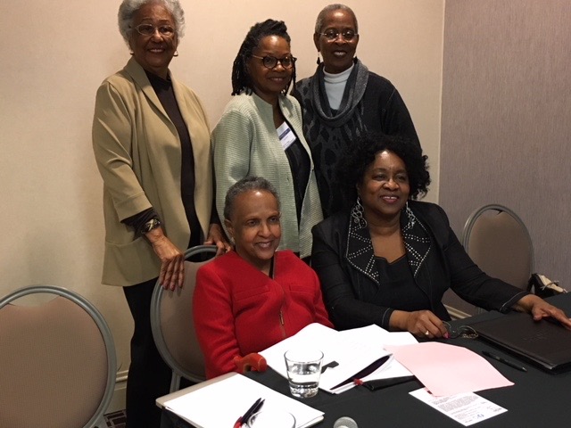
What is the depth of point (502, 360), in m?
1.450
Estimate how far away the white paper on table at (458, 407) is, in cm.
122.8
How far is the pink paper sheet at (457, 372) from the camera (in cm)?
139.8
